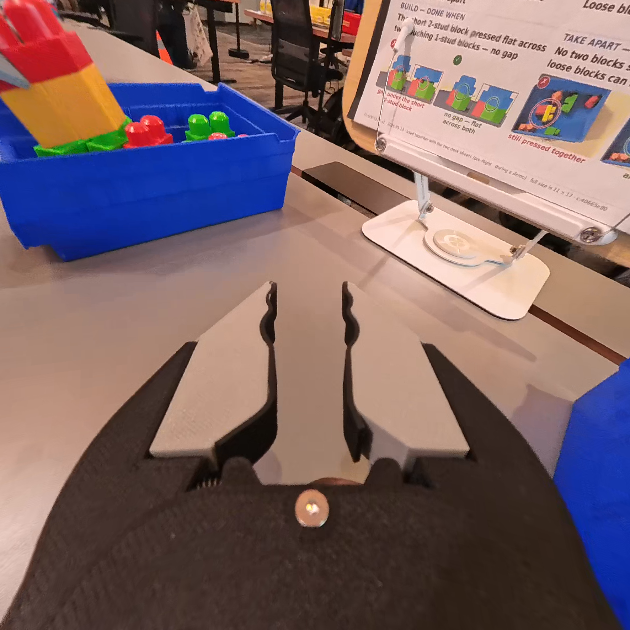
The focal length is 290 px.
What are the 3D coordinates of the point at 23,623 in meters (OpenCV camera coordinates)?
(-0.041, 0.044, 0.041)

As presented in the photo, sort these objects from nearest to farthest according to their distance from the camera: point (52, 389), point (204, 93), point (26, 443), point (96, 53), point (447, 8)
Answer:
1. point (26, 443)
2. point (52, 389)
3. point (447, 8)
4. point (204, 93)
5. point (96, 53)

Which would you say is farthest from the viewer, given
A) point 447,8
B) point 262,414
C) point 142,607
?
point 447,8

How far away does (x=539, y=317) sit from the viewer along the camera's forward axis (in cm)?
33.2

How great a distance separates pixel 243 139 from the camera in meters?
0.30

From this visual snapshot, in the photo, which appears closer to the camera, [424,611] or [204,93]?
[424,611]

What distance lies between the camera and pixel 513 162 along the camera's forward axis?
0.770ft

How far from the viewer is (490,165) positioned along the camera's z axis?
0.801 ft

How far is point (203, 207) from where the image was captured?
334 millimetres

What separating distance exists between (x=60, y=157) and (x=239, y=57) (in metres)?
6.08

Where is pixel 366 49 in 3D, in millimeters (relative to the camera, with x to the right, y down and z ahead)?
(50, -258, 277)

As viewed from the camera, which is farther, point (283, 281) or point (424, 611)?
point (283, 281)

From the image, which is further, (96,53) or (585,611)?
(96,53)

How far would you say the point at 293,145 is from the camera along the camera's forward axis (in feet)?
1.13

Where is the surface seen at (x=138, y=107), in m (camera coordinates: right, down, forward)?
(-0.241, -0.283, 0.385)

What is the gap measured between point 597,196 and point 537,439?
18.9cm

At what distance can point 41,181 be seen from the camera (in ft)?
0.74

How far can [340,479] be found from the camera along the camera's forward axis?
193 millimetres

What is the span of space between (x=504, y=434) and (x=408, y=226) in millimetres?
397

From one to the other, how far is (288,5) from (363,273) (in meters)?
2.91

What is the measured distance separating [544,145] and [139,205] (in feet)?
1.19

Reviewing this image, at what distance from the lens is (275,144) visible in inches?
12.91
